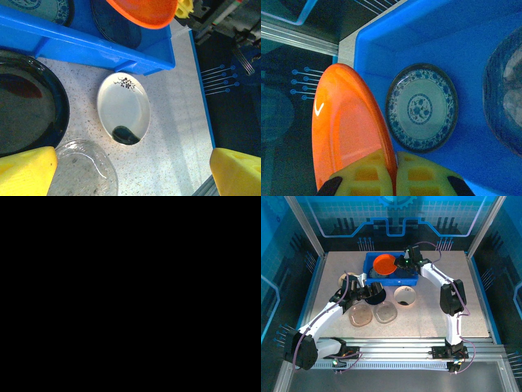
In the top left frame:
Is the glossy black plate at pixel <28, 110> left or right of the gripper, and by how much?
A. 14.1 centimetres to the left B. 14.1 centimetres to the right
A. 14.1 centimetres to the left
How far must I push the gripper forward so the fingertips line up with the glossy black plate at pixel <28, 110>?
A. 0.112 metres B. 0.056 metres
A. 0.112 metres
